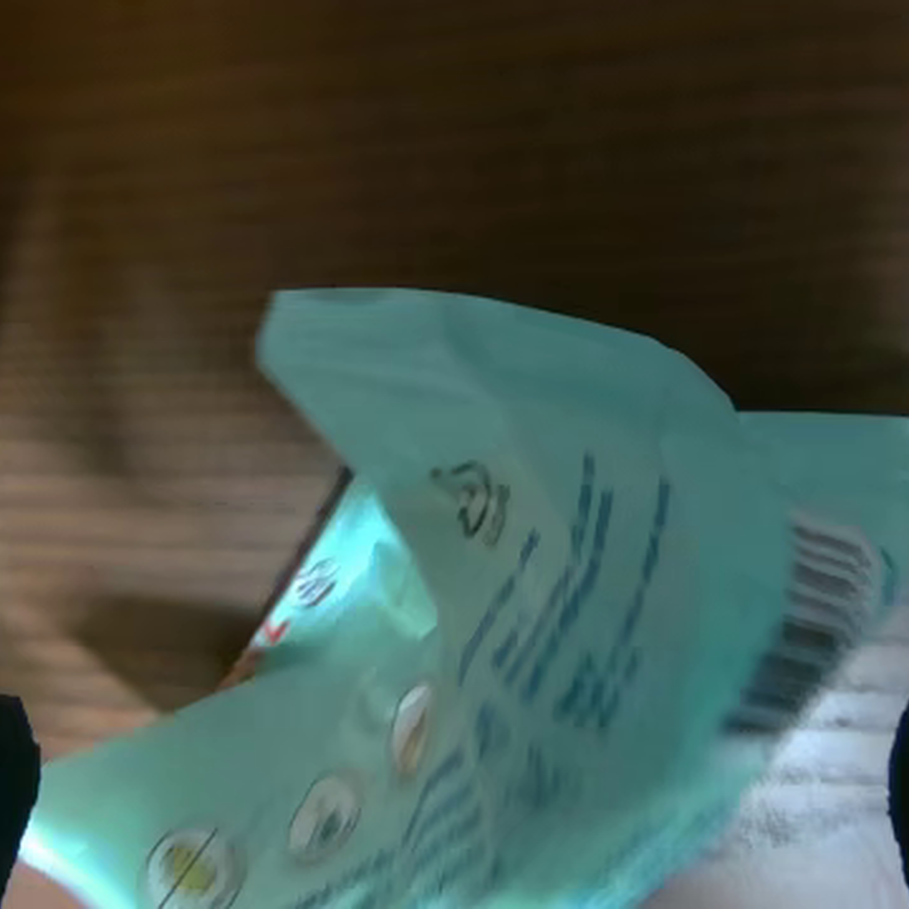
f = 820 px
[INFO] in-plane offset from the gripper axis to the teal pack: right: 2 cm, then up: 3 cm
